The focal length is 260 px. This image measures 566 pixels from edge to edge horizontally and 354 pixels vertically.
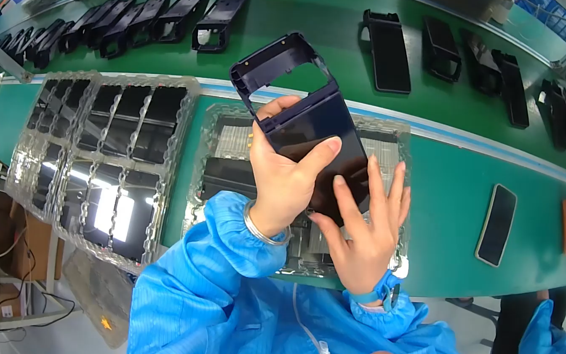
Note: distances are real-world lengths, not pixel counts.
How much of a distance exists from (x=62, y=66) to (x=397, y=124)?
0.974 m

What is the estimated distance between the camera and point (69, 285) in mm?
681

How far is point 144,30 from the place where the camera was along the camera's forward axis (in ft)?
1.646

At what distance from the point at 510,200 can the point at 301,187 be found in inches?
19.46

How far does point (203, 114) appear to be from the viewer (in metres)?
0.457

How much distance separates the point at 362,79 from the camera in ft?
1.555

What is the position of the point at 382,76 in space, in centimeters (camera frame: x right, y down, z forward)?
(19.8, -19.8, 46.0)

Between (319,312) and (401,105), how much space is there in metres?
0.416

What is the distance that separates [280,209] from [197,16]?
1.865 ft

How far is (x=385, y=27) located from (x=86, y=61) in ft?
2.698

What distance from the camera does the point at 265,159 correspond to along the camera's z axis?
0.783ft

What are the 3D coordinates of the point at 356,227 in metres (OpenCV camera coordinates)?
(0.072, 0.050, 0.245)

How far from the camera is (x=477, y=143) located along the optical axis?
0.412m

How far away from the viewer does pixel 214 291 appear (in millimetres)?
310

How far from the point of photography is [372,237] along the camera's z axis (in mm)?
242

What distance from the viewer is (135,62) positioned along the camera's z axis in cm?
53.1

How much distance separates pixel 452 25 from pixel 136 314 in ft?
3.108

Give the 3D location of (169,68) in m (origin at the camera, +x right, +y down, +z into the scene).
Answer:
(-0.262, -0.245, 0.517)
